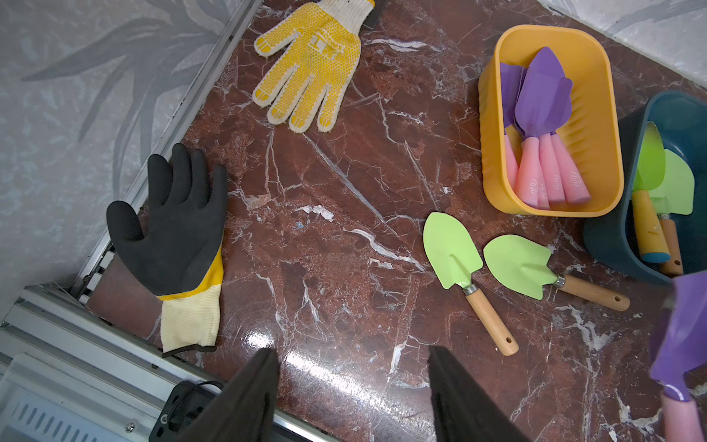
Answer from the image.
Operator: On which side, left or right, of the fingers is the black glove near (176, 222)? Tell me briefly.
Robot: Left, that's it.
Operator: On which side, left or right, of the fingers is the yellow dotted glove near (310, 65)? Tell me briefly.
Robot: Left, that's it.
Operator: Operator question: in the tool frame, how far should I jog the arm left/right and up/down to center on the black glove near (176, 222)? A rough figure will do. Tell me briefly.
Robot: You'd move 21 cm left and 5 cm down.
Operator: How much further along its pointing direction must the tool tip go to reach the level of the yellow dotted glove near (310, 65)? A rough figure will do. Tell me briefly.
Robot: 37 cm ahead.
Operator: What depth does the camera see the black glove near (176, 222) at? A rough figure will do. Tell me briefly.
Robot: Somewhere near 30 cm.
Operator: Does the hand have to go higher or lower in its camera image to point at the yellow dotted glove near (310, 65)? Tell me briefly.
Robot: Up from the camera's view.
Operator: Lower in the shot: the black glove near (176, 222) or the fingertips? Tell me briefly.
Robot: In the shot, the fingertips appear lower than the black glove near (176, 222).
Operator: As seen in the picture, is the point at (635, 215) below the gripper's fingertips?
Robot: No.
